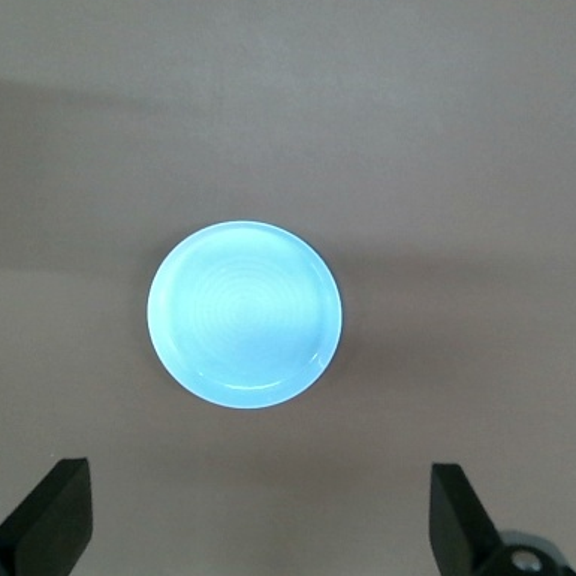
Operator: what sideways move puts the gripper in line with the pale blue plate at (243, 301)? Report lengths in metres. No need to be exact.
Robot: For the pale blue plate at (243, 301): 0.05 metres to the left.
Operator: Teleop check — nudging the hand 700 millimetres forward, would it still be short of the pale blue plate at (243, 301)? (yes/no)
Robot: No.
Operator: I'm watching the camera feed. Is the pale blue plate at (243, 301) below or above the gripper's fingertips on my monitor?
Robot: The pale blue plate at (243, 301) appears above the gripper's fingertips in the frame.
